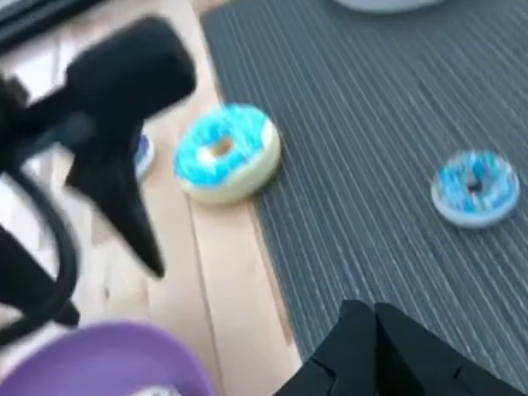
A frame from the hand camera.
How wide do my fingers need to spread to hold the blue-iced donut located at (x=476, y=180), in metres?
0.048 metres
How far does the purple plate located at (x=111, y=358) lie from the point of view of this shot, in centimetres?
28.6 centimetres
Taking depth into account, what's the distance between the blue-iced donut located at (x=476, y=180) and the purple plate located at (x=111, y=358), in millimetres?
248 millimetres
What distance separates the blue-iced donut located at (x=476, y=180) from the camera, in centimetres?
27.0 centimetres
